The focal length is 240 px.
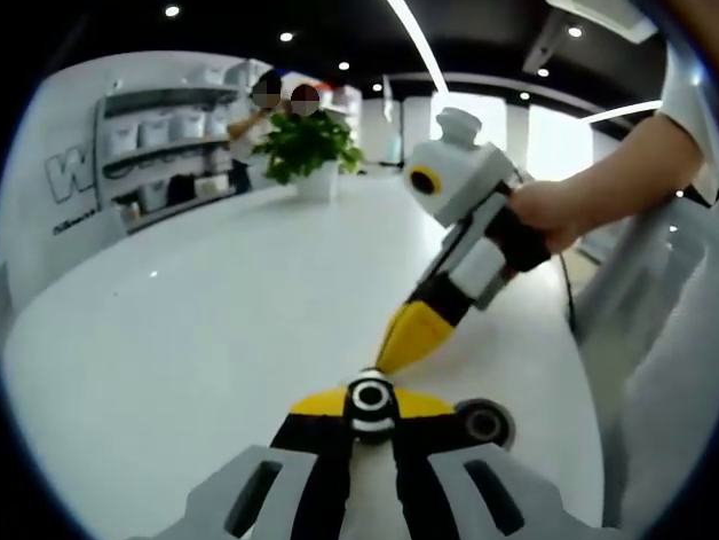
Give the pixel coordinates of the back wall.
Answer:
[64, 178]

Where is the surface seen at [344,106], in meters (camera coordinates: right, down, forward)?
(-0.289, -2.901, 3.607)

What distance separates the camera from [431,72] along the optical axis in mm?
3011

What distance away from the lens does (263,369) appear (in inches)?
6.21

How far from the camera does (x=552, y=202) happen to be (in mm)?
134

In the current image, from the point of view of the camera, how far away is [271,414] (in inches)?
4.90

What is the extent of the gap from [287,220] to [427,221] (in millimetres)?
318

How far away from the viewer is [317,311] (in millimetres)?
225

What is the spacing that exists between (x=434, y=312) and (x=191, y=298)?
10.67 inches

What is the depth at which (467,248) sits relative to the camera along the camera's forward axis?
13.3cm

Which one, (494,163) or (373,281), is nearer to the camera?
(494,163)

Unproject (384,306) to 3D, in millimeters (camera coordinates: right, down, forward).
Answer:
(23, 35, 230)

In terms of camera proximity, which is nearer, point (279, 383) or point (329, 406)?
point (329, 406)

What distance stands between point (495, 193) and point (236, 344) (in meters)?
0.230

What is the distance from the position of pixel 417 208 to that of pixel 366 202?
0.160 m

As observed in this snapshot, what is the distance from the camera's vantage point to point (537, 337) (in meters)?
0.172

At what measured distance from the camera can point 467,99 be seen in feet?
12.467

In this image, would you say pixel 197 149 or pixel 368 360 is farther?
pixel 197 149
